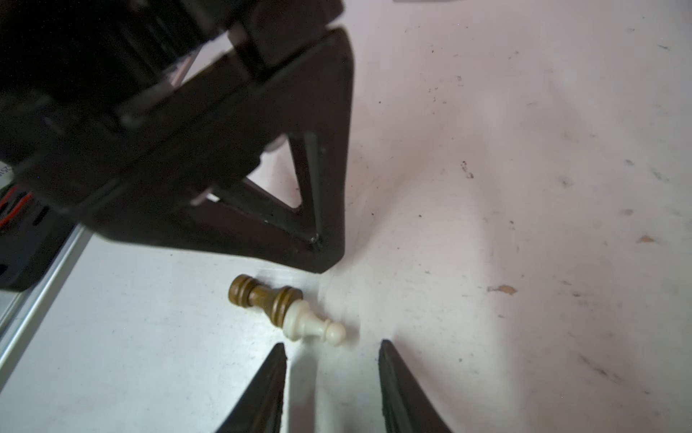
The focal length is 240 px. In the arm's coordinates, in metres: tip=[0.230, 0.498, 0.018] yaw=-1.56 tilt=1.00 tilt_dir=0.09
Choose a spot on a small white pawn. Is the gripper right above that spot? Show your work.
Small white pawn: at (304, 323)
Going straight down, the gripper lands at: (337, 354)
Error right in the image: about -0.013 m
Error up in the image: about 0.010 m
Image right, in the arm's axes = (cos(yaw), sin(yaw)) = (cos(-1.56), sin(-1.56)) = (0.011, -1.000)
Image up, in the arm's axes = (-sin(yaw), cos(yaw)) = (1.000, 0.011)
Move = error right * image right + error up * image up = -0.013 * (0.011, -1.000) + 0.010 * (1.000, 0.011) = (0.010, 0.013) m
Target = tip + move = (0.230, 0.498) + (0.010, 0.013) = (0.240, 0.511) m
Length of the move = sqrt(0.010^2 + 0.013^2) = 0.016 m
Lined up (within 0.02 m)? 0.016 < 0.02, so yes
